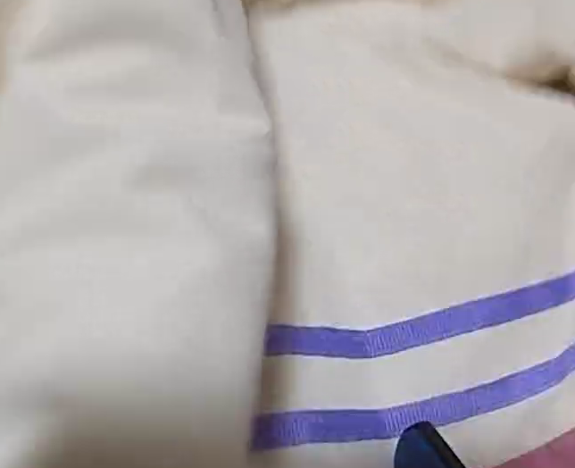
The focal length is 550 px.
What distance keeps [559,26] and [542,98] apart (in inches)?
1.58

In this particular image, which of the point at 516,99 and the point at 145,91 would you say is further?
the point at 516,99

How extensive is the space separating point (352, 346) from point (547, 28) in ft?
0.52

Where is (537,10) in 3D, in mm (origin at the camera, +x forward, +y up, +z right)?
(196, 91, 106)

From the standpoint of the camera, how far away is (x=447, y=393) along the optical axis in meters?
0.12

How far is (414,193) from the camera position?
0.14 metres

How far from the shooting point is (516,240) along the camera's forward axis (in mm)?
142

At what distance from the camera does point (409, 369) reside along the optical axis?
0.393 ft

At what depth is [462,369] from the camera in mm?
121

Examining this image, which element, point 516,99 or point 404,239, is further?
point 516,99

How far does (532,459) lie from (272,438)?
2.38 inches

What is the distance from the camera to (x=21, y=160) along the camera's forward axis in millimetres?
102

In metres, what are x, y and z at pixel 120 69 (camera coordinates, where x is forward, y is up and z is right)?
(0.112, 0.036, -0.035)

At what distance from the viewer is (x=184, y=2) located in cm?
12.3

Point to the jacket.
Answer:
(446, 159)

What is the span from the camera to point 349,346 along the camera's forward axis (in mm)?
120

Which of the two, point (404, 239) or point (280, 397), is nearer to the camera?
point (280, 397)

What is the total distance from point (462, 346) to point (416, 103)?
7.5cm
